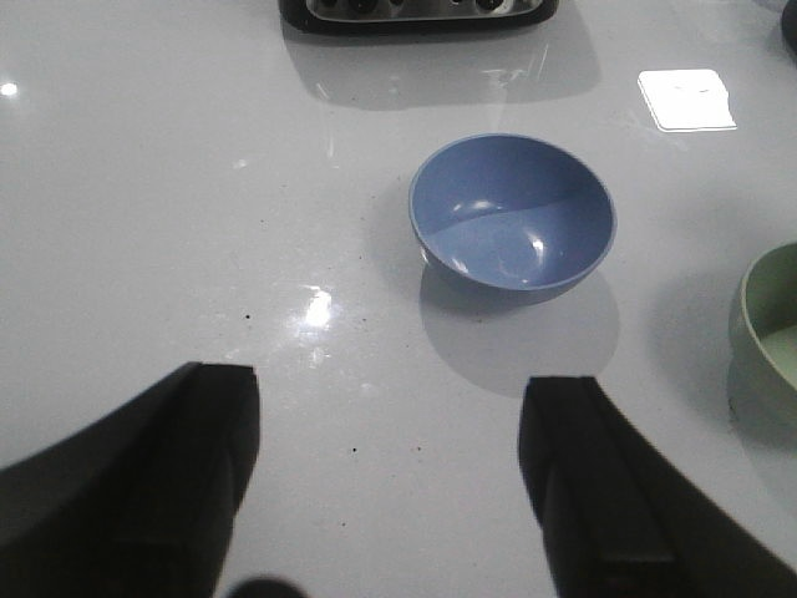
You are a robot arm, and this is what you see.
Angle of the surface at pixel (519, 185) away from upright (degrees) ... 32 deg
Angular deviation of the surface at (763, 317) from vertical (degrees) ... 35 deg
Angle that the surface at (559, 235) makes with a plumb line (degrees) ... 37 deg
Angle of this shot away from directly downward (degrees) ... 33 deg
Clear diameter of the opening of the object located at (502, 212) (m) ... 0.129 m
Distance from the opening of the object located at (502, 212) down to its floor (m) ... 0.055 m
